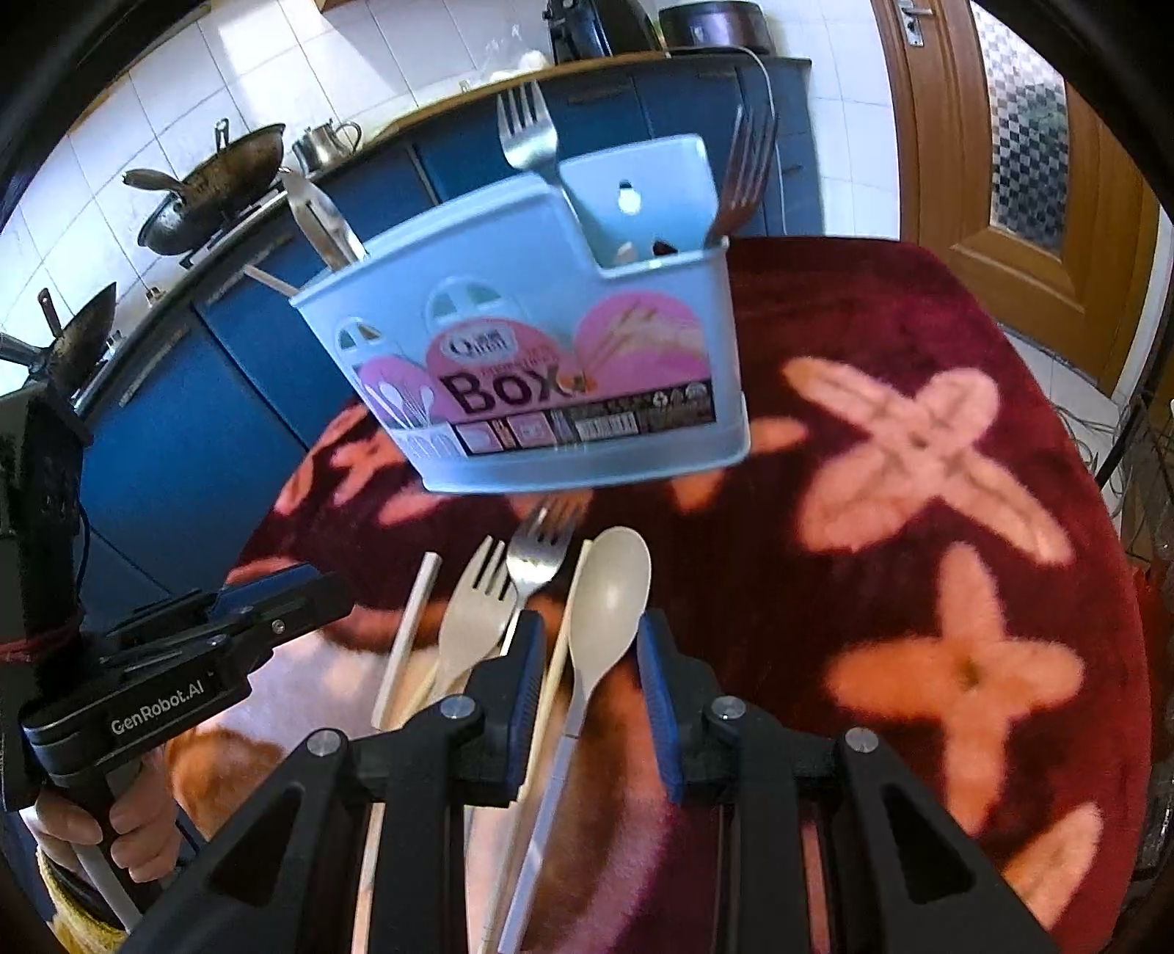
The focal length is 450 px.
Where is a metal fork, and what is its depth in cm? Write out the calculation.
Position in the image: (536, 555)
Edge pixels: (506, 558), (549, 582)
Size in the image = sqrt((549 - 506)^2 + (582 - 558)^2) = 49 px
Physical size: about 2.1 cm
Depth = focal length * physical size / size in the image = 450 * 2.1 / 49 = 19.3 cm
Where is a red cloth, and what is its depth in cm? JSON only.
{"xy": [850, 577], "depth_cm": 14.6}
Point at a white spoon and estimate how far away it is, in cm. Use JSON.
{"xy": [617, 568], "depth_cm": 17.0}
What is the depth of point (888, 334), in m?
0.225
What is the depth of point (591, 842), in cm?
11.8
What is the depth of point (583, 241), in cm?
12.9
